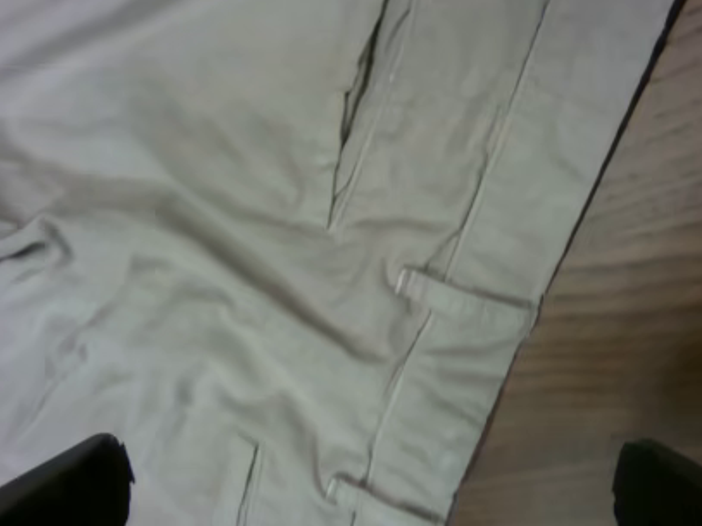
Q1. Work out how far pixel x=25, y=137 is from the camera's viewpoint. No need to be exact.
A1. 0.34 metres

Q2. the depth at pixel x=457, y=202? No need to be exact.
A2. 0.22 metres

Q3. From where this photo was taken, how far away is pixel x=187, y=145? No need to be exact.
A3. 0.29 metres

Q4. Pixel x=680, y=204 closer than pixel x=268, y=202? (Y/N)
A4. Y

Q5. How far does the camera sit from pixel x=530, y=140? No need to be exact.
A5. 0.21 metres

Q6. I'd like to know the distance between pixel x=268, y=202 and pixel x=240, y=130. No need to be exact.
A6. 0.04 metres

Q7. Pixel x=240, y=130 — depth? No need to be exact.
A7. 0.27 metres

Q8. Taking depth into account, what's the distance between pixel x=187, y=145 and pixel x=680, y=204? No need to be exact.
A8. 0.22 metres

